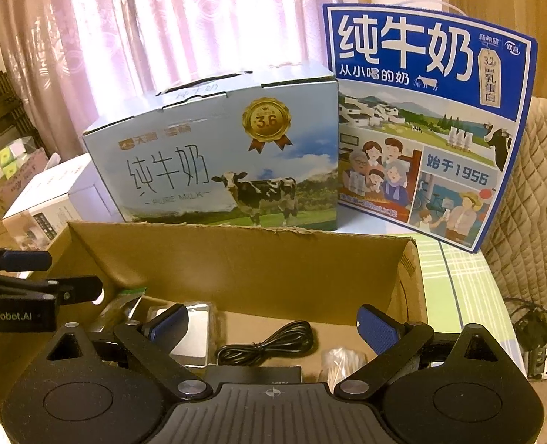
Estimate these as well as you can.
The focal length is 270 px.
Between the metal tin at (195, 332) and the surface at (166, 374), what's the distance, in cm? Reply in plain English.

The surface at (166, 374) lies at a distance from the metal tin at (195, 332) of about 19.8 centimetres.

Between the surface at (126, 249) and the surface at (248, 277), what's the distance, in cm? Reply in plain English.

The surface at (248, 277) lies at a distance from the surface at (126, 249) of about 12.7 centimetres.

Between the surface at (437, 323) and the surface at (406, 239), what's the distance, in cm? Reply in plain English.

The surface at (406, 239) lies at a distance from the surface at (437, 323) of about 14.4 centimetres.

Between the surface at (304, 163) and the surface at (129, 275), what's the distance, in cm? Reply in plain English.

The surface at (129, 275) lies at a distance from the surface at (304, 163) of about 22.8 centimetres.

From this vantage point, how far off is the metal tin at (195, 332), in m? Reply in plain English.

The distance from the camera to the metal tin at (195, 332) is 0.238 metres.

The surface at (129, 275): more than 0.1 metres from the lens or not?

Yes.

